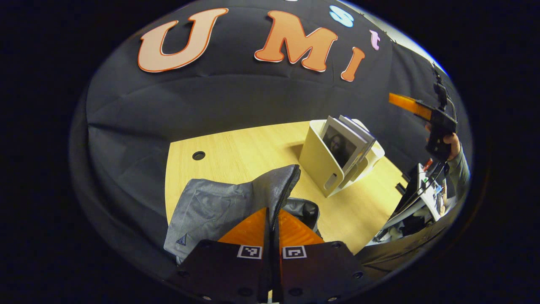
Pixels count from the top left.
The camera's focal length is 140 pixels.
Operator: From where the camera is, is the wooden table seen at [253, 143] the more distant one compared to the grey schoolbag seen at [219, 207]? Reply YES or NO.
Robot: YES
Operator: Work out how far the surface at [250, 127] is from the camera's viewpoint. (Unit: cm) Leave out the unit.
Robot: 68.9
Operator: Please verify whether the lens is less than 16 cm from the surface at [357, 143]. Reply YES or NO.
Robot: NO
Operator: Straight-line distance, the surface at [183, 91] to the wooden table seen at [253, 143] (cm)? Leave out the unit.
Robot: 39.4
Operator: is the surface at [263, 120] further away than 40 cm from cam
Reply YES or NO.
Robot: YES
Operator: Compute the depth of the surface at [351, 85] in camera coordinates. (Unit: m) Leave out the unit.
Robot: 0.682
